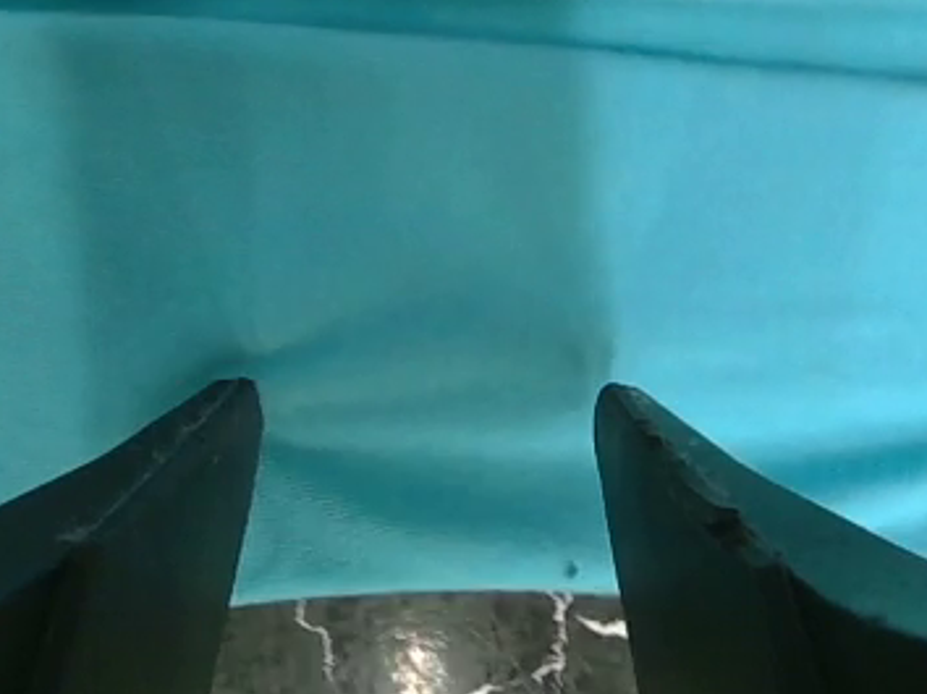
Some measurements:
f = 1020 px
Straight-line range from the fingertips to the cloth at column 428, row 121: 0.043 meters.
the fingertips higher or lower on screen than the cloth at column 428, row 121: Lower.
